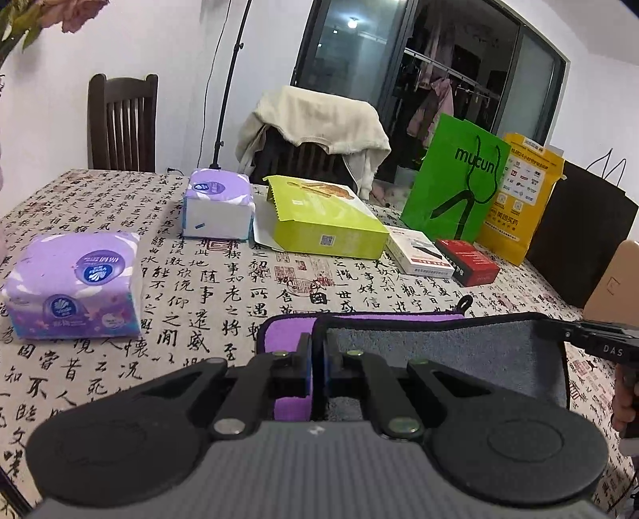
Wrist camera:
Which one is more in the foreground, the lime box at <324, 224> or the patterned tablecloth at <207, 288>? The patterned tablecloth
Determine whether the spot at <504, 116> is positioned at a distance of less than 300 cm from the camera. Yes
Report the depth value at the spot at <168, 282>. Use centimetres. 31 cm
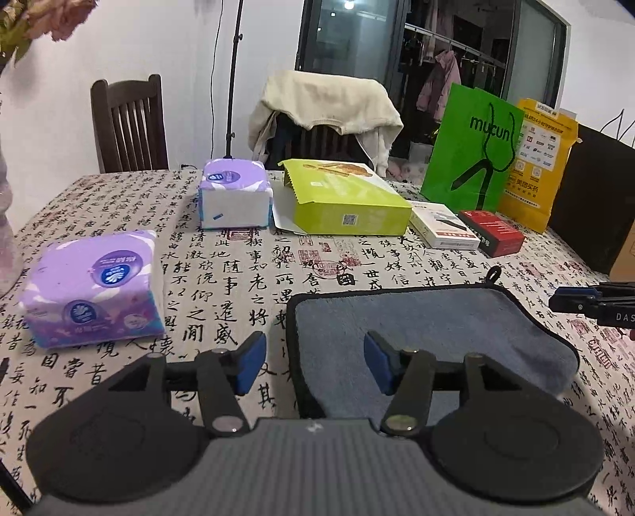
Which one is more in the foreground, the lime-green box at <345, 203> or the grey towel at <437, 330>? The grey towel
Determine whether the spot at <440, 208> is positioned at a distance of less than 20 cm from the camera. No
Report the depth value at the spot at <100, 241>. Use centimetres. 23 cm
